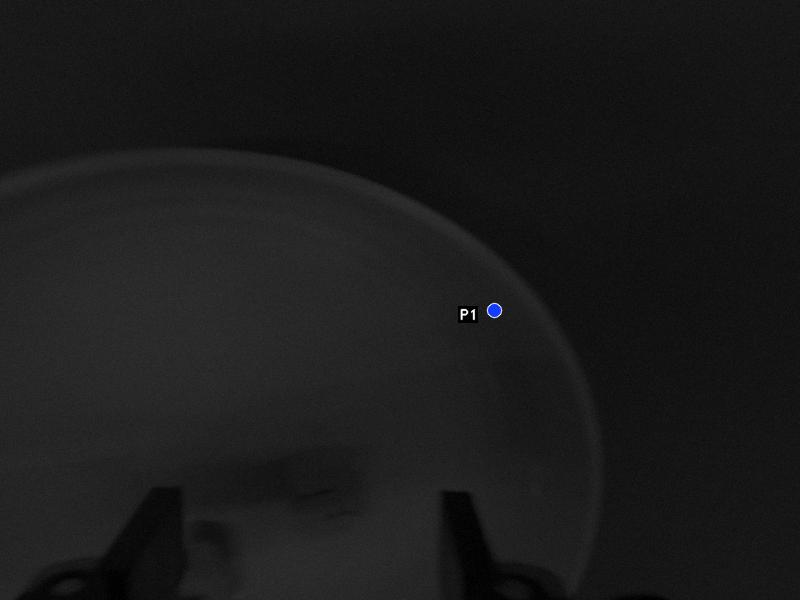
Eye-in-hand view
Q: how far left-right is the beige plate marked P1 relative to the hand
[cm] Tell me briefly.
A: Maybe 4.2 cm right.
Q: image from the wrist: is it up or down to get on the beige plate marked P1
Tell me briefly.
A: Needs to go up.
